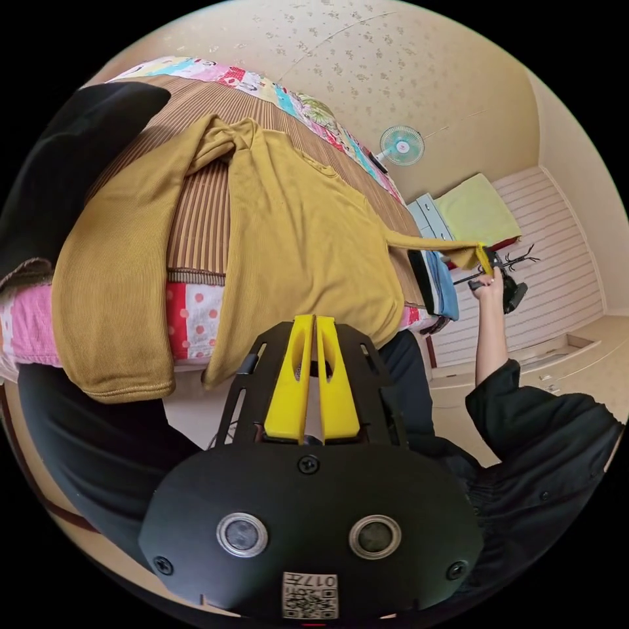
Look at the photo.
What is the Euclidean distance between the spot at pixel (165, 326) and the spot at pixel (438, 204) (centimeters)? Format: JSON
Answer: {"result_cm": 318.6}
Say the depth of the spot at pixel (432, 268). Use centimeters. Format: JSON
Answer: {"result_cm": 80.6}
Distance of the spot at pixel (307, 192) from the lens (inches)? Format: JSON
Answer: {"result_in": 14.8}
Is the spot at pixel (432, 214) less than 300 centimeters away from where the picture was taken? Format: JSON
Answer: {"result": true}
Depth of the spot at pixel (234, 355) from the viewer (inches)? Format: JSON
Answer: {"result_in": 8.2}
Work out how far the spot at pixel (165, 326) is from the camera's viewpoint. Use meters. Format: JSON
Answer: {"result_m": 0.150}
